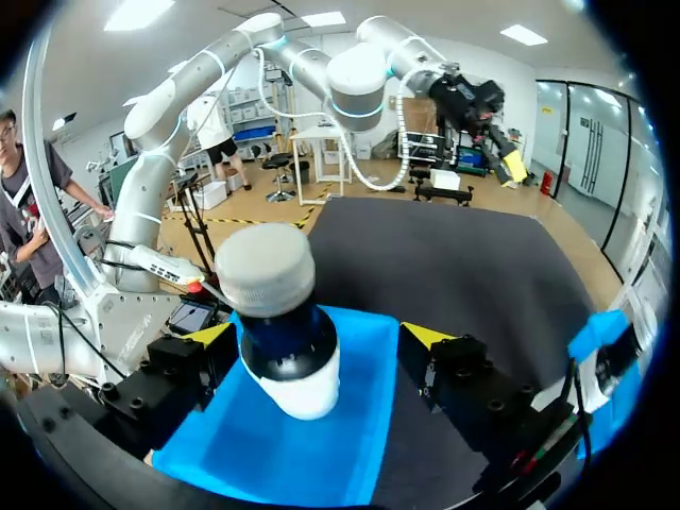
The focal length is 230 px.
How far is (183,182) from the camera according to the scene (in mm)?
876

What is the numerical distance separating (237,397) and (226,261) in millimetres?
211

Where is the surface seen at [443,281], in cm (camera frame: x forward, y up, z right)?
(33.4, -5.3, 19.0)

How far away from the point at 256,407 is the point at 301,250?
21.4cm

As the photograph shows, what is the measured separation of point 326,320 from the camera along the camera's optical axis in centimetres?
12.7

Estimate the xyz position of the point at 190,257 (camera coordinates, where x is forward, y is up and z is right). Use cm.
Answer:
(167.8, -7.4, -118.0)

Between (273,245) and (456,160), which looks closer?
(273,245)

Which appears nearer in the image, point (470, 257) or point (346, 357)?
point (346, 357)

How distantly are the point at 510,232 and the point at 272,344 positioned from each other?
59.5cm

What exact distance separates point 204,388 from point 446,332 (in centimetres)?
29.2

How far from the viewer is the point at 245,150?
12.290ft

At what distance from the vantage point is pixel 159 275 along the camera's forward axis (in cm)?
34.4

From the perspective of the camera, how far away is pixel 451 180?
6.708ft

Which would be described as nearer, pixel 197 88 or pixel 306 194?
pixel 197 88

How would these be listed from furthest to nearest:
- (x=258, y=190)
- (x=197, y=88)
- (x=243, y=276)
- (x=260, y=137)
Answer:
(x=260, y=137) → (x=258, y=190) → (x=197, y=88) → (x=243, y=276)

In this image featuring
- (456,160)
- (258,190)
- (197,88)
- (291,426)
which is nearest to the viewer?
(291,426)

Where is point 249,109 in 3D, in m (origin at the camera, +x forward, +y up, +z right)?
(3.386, 2.565, -1.453)

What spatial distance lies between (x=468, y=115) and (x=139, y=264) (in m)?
0.590

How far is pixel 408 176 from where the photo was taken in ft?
9.305

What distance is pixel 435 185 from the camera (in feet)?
7.025

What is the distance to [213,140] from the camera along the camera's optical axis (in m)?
2.235

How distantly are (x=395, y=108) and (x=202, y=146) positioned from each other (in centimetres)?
308.1

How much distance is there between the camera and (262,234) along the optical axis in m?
0.089
